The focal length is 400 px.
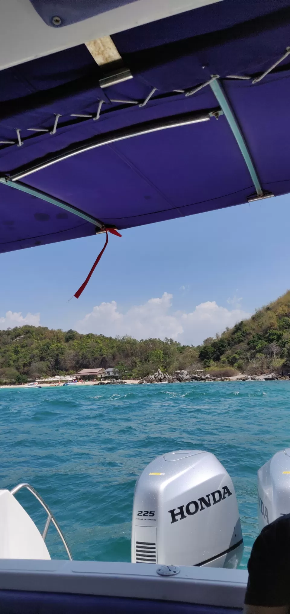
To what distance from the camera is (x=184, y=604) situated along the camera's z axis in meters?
0.67

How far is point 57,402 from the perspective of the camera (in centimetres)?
1853

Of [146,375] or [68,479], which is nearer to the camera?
[68,479]

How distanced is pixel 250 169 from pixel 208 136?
0.55 feet

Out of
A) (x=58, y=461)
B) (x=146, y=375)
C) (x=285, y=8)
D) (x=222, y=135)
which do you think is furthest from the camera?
(x=146, y=375)

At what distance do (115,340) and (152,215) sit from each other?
4226 cm

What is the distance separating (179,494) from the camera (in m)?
1.31

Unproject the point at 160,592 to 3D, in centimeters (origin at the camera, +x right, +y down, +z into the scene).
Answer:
(3, 50, 69)

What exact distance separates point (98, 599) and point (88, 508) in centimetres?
355

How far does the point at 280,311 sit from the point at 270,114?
3846 cm

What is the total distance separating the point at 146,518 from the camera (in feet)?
4.23

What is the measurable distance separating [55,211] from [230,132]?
1.90ft

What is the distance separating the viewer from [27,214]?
120cm

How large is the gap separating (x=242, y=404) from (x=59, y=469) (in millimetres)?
10174

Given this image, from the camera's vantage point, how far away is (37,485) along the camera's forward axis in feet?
17.2

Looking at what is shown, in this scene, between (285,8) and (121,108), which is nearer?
(285,8)

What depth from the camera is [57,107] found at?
0.63 meters

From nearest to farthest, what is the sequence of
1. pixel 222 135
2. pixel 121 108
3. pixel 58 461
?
pixel 121 108 < pixel 222 135 < pixel 58 461

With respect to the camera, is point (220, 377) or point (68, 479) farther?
point (220, 377)

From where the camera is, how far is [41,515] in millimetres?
3771

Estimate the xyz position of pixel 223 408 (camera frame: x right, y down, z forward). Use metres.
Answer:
(2.70, 3.50, 13.68)

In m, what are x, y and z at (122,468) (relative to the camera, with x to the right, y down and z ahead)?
(-0.33, 2.36, 5.80)

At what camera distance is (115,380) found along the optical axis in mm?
34719
